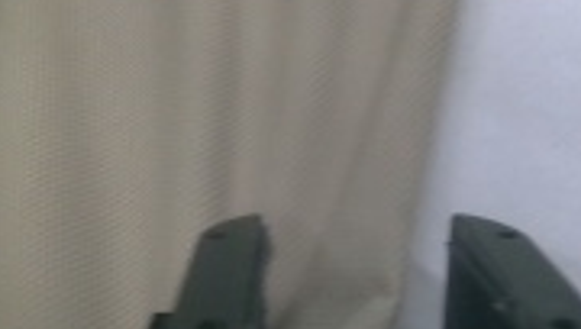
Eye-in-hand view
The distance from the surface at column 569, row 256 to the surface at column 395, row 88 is 4.0 cm.
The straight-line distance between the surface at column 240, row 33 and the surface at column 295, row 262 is 5.1 cm.
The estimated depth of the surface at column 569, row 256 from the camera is 10.7 cm.
